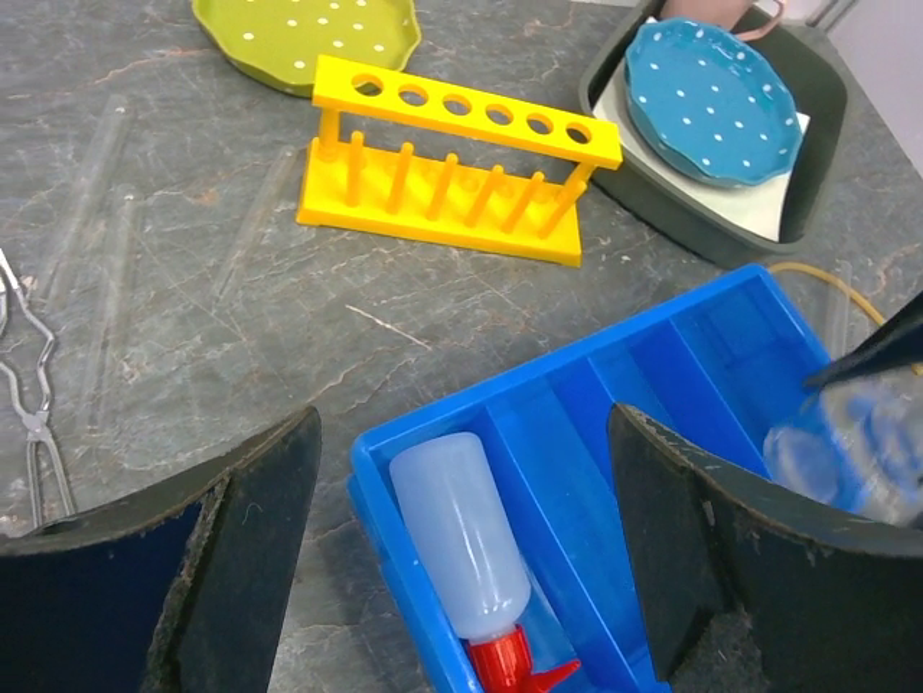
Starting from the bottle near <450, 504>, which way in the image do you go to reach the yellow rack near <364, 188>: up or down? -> up
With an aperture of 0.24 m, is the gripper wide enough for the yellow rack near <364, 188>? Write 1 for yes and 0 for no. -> 1
